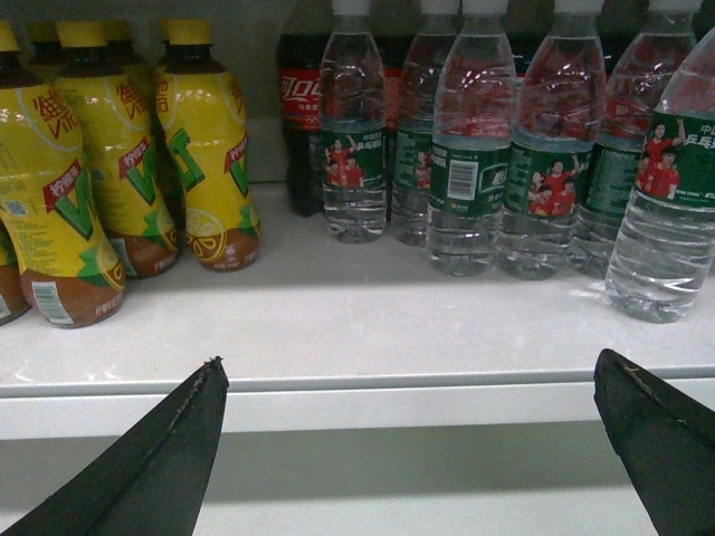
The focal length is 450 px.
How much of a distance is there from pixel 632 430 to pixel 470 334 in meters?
0.249

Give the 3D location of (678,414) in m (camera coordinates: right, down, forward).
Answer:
(0.054, 0.024, 0.078)

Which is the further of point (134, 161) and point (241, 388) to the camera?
point (134, 161)

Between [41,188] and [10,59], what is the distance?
7.6 centimetres

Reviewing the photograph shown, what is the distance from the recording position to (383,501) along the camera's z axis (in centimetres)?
48.6

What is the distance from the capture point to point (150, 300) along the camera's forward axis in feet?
1.228

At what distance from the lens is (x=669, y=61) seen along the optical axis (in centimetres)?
31.6

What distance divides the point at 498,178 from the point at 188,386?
1.066 feet

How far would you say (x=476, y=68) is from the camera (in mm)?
326

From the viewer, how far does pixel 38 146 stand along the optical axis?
274 mm

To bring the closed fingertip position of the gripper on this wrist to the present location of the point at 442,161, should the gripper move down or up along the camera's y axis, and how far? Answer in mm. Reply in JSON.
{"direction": "up", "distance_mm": 117}

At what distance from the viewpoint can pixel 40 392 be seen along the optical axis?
0.289 meters

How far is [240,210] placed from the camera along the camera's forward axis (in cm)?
39.1

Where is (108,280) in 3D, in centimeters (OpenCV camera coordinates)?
(-19.8, 0.1, 34.1)

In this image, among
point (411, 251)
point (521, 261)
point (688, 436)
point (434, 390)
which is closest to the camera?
point (688, 436)

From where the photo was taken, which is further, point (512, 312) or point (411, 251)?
point (411, 251)

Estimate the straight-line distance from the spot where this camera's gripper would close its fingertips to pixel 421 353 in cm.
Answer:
22.2

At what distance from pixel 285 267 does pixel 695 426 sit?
1.229ft

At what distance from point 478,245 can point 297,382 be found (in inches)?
7.79

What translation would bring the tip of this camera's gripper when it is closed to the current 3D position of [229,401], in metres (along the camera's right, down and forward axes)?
(-0.098, 0.056, 0.189)

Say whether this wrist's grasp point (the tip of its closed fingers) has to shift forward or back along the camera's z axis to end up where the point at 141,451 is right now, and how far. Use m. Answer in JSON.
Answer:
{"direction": "back", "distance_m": 0.030}

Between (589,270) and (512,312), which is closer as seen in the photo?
(512,312)

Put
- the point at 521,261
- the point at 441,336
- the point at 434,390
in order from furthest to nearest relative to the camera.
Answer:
the point at 521,261, the point at 441,336, the point at 434,390

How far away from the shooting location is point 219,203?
37.7 cm

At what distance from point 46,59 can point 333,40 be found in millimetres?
226

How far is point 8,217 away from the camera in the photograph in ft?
0.957

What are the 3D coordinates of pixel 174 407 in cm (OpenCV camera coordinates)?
(-3.5, 2.3, 8.0)
